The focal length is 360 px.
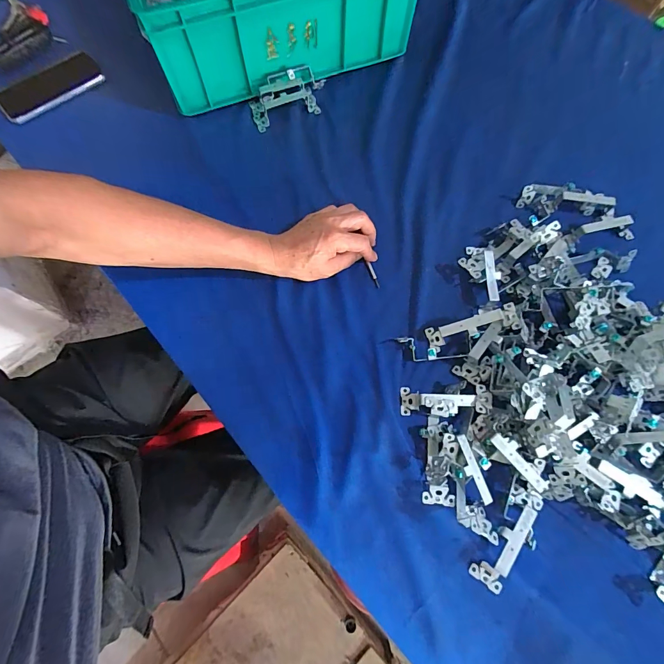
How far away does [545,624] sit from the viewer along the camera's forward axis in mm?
353

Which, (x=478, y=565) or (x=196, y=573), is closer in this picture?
(x=478, y=565)

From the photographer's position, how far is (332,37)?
21.73 inches

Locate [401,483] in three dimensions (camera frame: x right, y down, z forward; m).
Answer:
(0.076, 0.167, 0.394)

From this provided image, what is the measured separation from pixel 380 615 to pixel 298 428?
200 millimetres

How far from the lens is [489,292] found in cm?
45.3

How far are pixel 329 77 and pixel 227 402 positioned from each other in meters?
0.552

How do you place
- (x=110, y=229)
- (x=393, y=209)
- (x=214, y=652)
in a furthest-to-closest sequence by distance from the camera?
(x=214, y=652) → (x=393, y=209) → (x=110, y=229)

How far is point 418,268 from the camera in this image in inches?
19.36

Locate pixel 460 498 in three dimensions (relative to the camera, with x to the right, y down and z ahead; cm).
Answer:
(13.2, 17.2, 37.0)

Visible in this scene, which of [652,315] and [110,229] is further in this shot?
[652,315]

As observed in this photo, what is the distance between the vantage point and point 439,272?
0.489m

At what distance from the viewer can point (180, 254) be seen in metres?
0.392

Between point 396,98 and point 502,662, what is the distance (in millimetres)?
744

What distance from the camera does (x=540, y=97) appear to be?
0.572 m

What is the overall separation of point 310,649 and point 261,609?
14.1 cm

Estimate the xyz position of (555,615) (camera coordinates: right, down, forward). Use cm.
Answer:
(22.2, 28.1, 35.6)

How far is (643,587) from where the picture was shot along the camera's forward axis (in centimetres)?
36.6

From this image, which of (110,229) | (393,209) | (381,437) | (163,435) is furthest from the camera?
(163,435)

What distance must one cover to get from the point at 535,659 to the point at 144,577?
0.452 meters

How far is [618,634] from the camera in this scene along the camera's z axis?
0.355 m

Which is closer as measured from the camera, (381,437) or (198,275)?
(381,437)

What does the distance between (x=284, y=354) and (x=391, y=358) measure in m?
0.133
